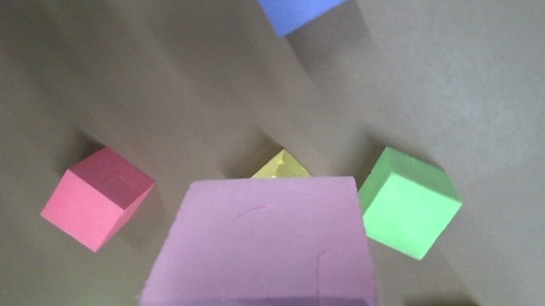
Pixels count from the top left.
Check this for me: is the green block near [410, 198] wider than 5.9 inches?
A) Yes B) No

B)

To reach the pink block near [100, 193], which way would the green block near [410, 198] need to slide across the image, right or left?
A) right B) left

B)

